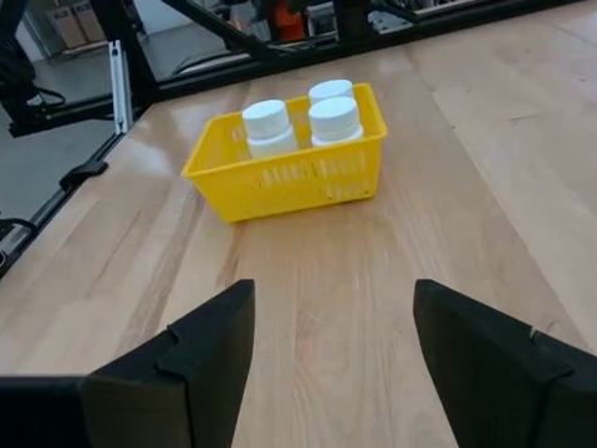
How wide does the hand have to open to take the round white cap at pixel (265, 118)? I need it in inches.
1.4
How far does the round white cap at pixel (265, 118) lie from the point of view of this shot? I need it in inches.
12.4
The round white cap at pixel (265, 118) to the yellow basket at pixel (310, 178), how far? I need it in inches.
2.4
